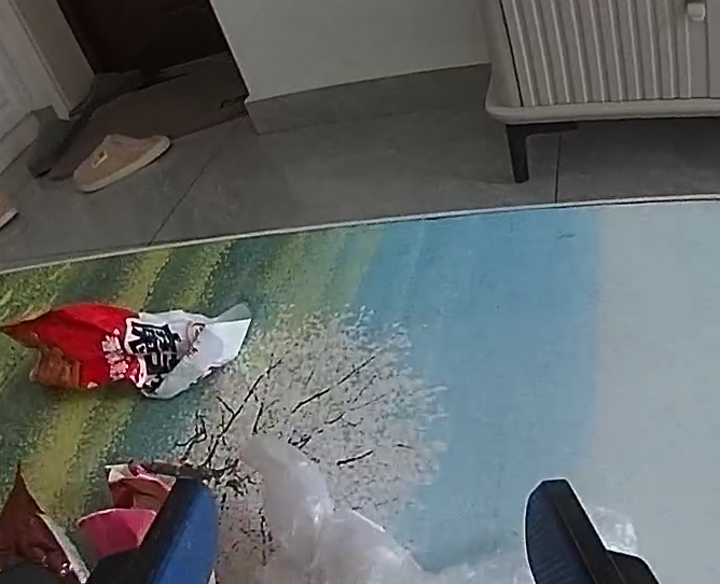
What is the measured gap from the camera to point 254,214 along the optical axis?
1.257 metres

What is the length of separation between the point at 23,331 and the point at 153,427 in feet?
0.245

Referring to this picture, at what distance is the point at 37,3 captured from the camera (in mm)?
1973

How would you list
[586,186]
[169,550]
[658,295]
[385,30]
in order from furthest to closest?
[385,30] → [586,186] → [658,295] → [169,550]

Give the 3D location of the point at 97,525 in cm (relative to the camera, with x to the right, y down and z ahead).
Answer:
(-7.4, 6.5, 16.9)

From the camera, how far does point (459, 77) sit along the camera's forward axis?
1.273 meters

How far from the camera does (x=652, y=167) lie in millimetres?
1006

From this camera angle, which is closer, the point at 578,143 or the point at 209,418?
the point at 209,418

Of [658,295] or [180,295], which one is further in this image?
[180,295]

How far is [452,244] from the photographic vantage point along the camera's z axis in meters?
0.262

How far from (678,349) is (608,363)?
0.024m

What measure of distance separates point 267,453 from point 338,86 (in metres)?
1.293

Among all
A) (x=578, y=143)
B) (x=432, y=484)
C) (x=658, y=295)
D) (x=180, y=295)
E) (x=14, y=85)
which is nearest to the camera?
(x=432, y=484)

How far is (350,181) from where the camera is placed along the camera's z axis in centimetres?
123.1

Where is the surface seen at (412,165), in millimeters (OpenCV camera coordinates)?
(96, -234, 1208)

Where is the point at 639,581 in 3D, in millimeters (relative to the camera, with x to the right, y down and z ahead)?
(39, 40, 81)

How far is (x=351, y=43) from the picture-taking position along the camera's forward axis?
4.257ft

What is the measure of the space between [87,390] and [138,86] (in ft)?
6.910

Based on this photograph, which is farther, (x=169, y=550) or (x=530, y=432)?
(x=530, y=432)

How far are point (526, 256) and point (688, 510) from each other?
11.6 cm

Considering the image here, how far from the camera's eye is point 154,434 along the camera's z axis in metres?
0.236

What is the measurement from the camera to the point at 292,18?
1.291 meters

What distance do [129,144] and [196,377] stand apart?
60.46 inches
